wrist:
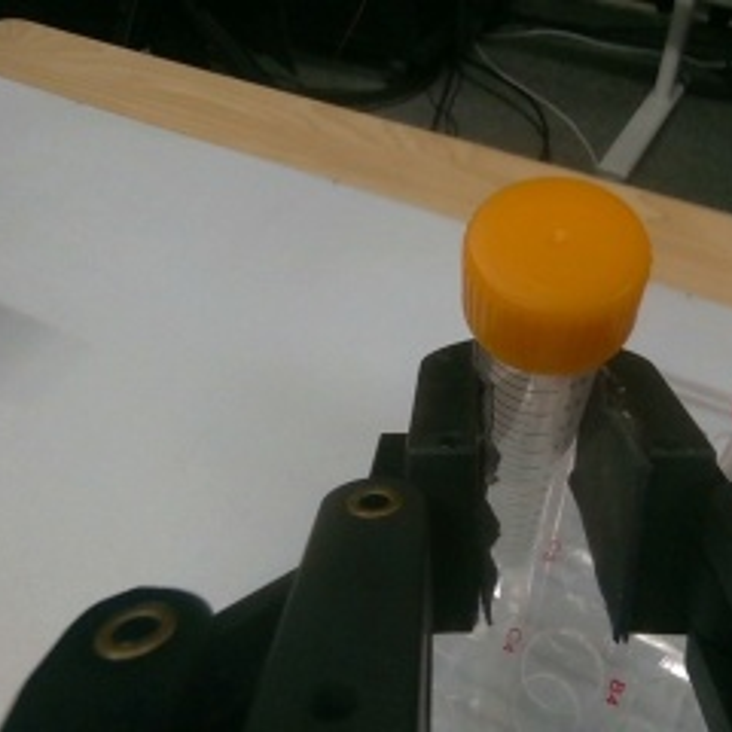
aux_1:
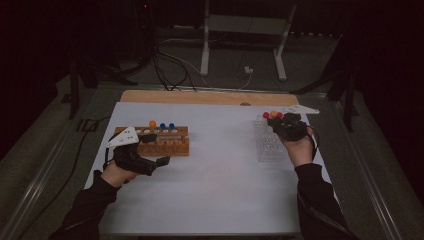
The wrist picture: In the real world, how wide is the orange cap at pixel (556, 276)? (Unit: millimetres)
16 mm.
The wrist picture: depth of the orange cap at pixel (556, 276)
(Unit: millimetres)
57 mm.
